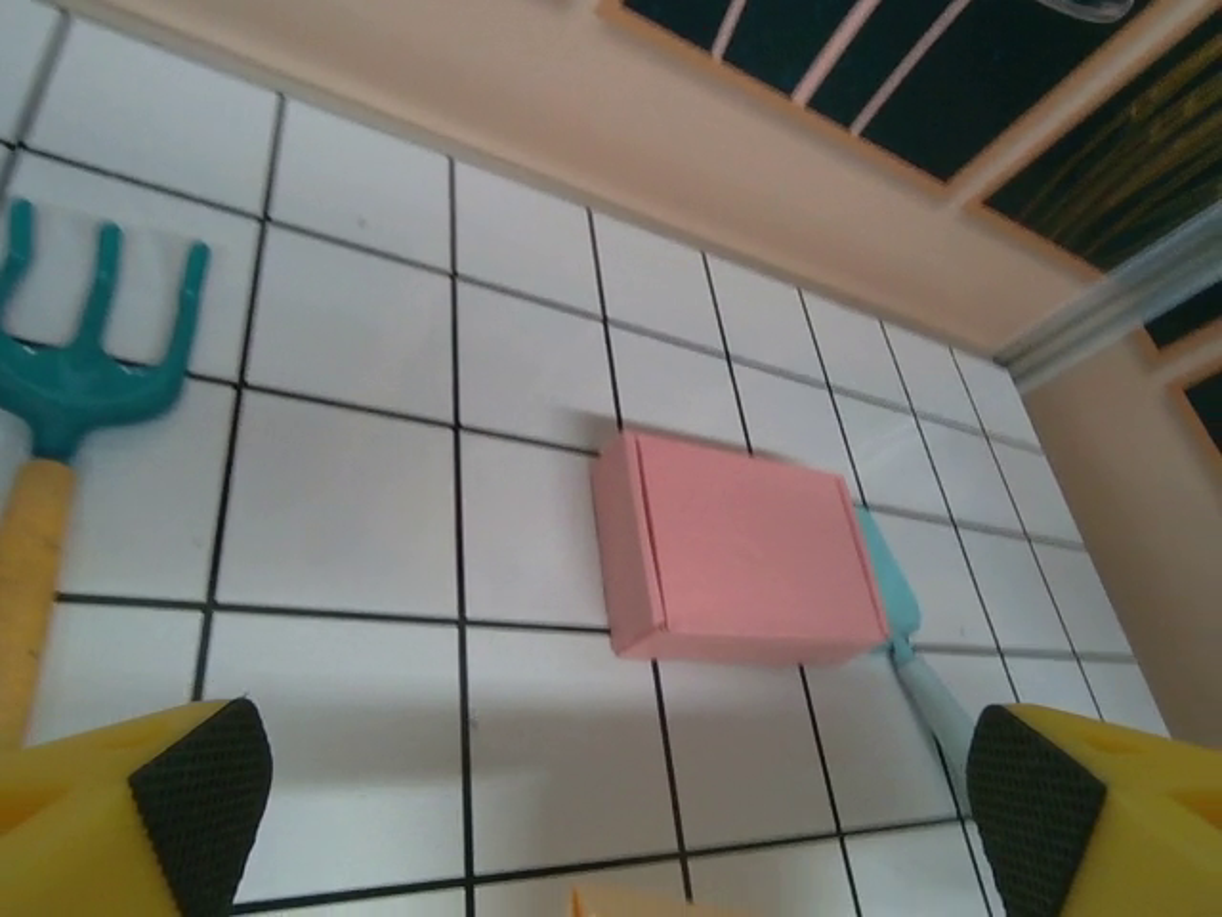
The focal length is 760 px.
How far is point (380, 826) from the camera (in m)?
0.274
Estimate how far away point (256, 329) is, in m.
0.343
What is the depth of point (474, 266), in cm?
43.5
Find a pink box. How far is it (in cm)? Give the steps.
Pixel: (736, 562)
Edges: (735, 660), (743, 456)
Span in pixels = sqrt((743 - 735)^2 + (660 - 456)^2) = 204 px
Physical span ≈ 10.8 cm
Depth = focal length * physical span / span in pixels = 760 * 10.8 / 204 = 40.2 cm
